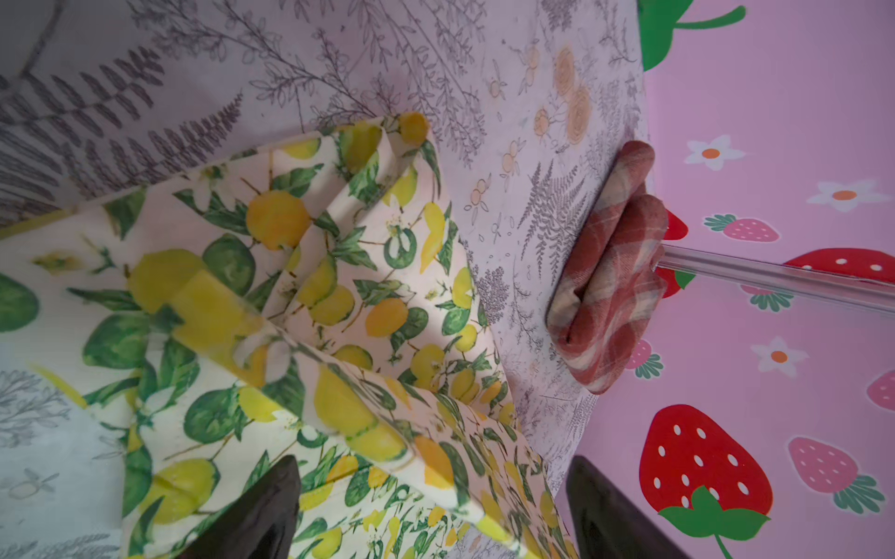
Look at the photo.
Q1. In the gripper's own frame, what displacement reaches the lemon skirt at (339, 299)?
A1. 4.0 centimetres to the left, 2.4 centimetres up and 6.0 centimetres forward

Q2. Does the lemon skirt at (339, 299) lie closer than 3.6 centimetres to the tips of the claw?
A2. No

